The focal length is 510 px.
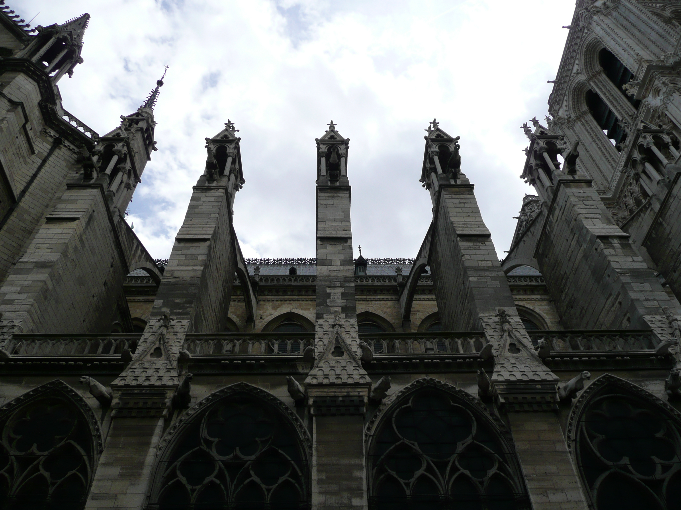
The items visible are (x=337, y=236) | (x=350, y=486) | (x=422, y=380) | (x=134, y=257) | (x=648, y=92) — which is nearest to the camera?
(x=350, y=486)

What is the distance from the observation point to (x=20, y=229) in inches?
601

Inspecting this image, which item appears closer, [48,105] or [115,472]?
[115,472]

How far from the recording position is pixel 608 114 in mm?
35188

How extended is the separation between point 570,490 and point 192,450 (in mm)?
6172

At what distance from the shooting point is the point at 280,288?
19578 millimetres

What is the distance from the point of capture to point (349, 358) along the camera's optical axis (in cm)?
950

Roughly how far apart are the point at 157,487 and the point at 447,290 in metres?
8.76

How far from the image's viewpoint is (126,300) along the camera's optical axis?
1730 cm

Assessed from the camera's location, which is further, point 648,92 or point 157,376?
point 648,92

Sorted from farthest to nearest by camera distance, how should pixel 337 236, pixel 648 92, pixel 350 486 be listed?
pixel 648 92, pixel 337 236, pixel 350 486

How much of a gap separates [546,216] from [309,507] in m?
11.0

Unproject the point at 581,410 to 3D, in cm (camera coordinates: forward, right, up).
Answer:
(915, 433, -280)

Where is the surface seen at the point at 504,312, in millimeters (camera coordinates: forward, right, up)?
(10445, 3366, -1189)

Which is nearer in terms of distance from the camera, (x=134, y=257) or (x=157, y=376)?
(x=157, y=376)

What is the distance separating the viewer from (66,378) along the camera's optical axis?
9.61 m

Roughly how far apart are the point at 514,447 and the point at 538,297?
12.3 metres

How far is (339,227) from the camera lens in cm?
1290

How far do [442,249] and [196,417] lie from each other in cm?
822

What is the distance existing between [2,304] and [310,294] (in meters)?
10.7

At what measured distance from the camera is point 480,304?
35.8 ft

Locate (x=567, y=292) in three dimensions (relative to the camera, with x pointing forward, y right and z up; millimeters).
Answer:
(13891, 6180, -1012)

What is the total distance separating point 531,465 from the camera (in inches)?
324
